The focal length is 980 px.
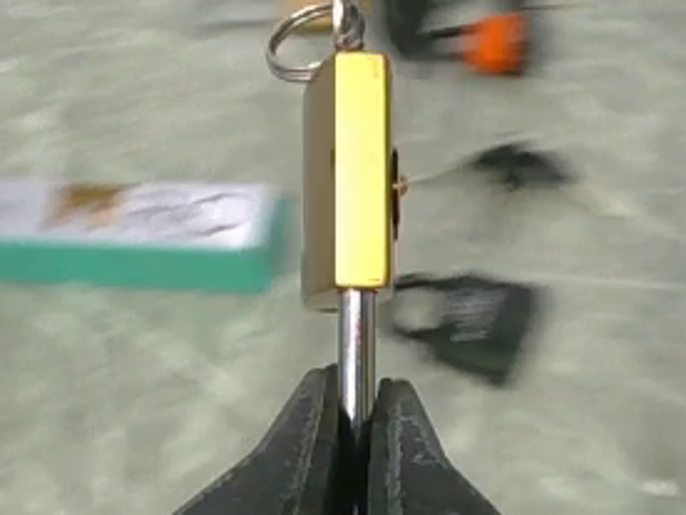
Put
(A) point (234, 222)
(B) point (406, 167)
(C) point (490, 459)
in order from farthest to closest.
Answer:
(B) point (406, 167) → (A) point (234, 222) → (C) point (490, 459)

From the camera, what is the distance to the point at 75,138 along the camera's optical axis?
0.66 metres

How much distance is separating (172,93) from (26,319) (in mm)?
188

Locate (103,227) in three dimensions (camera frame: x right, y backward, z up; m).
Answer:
(-0.134, -0.557, 0.016)

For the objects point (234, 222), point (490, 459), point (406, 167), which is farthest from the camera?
point (406, 167)

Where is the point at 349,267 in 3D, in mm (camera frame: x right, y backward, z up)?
(1, -128, -1)

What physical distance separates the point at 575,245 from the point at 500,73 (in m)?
0.14

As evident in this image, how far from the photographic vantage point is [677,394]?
483 mm

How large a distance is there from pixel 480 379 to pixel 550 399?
0.122ft

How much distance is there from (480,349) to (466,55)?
23.4 cm

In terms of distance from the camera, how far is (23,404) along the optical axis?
1.793 feet

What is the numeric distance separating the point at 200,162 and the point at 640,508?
344 millimetres

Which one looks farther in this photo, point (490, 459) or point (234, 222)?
point (234, 222)

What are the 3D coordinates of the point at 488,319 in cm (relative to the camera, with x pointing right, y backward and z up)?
(7.5, -49.6, -3.2)

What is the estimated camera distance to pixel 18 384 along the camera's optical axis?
1.820 feet

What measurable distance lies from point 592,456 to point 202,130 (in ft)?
1.09

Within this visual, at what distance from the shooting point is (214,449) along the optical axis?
51.0cm

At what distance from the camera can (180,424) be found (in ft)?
1.71

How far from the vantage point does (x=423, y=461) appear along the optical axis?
0.10 m

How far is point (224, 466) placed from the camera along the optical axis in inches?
19.83

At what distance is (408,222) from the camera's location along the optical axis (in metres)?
0.57

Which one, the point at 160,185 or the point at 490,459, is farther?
the point at 160,185
